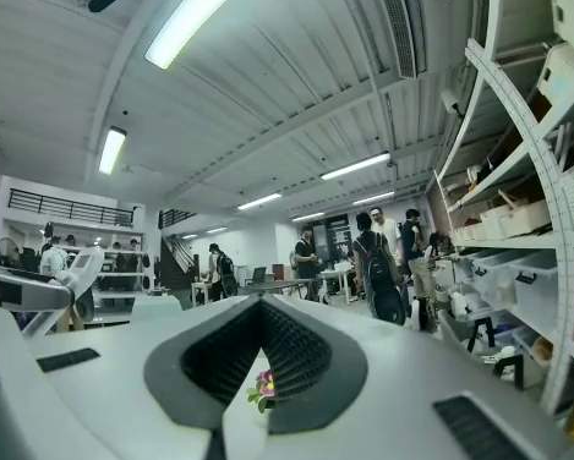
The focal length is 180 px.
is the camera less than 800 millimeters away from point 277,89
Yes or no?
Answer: no
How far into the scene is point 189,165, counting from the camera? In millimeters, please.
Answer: 2930 millimeters or so.
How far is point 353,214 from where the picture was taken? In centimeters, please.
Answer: Close to 461.0 centimeters.
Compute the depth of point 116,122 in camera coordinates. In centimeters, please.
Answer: Around 151.4 centimeters.
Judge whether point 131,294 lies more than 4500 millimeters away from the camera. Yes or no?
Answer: no
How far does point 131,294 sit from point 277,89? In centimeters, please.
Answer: approx 415.9 centimeters
